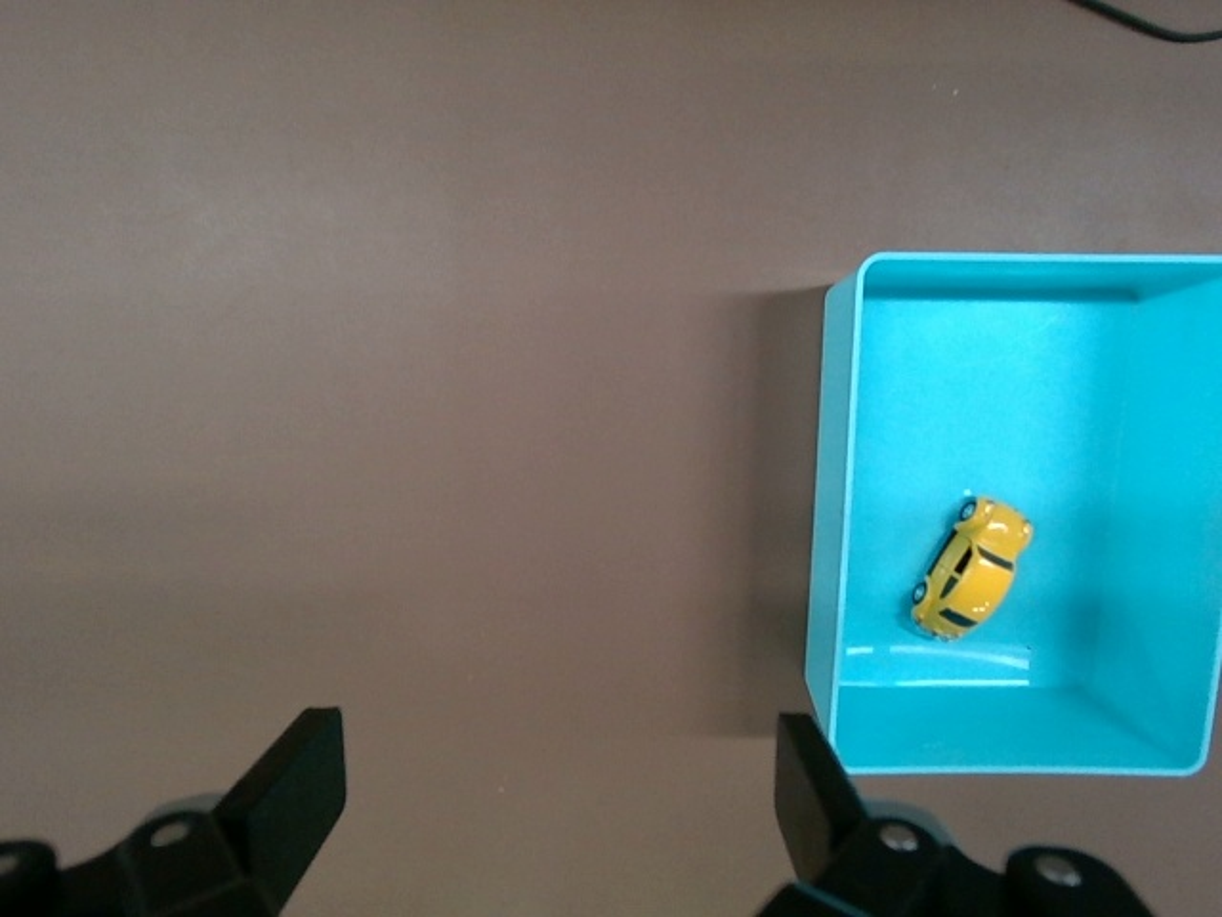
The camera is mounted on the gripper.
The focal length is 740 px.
real length of the car? [centimetres] A rough figure will do. Tell me briefly.
Answer: The longest measurement of the car is around 11 centimeters.
